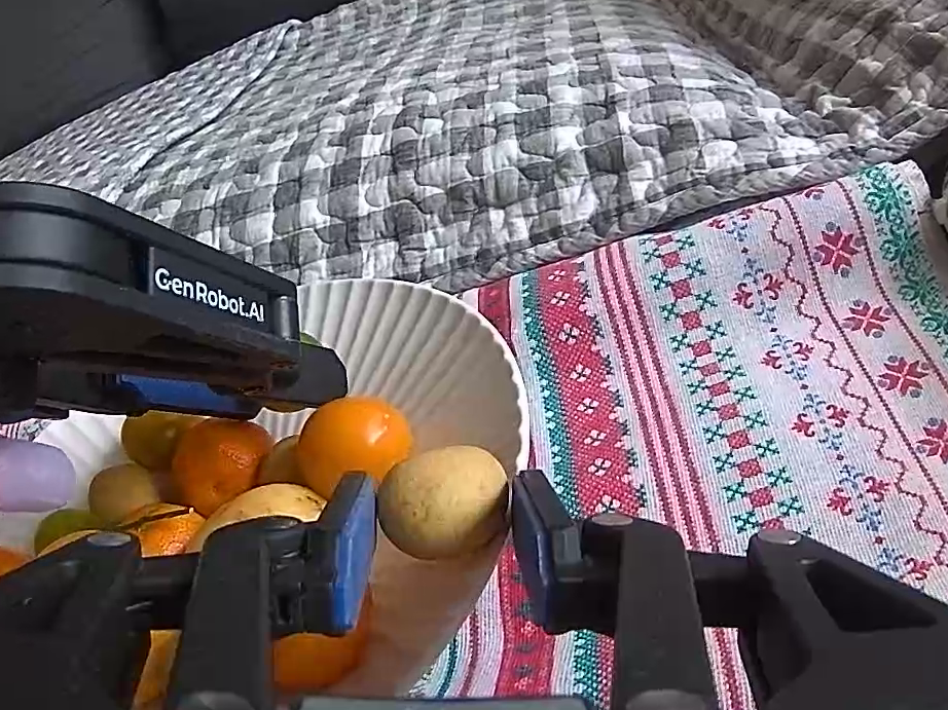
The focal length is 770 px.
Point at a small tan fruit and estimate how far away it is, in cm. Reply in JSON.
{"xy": [442, 505], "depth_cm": 13.1}
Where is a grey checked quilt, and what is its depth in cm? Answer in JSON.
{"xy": [471, 124], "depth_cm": 34.0}
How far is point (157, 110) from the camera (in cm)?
65.9
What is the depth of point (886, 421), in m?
0.190
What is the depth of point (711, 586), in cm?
8.9
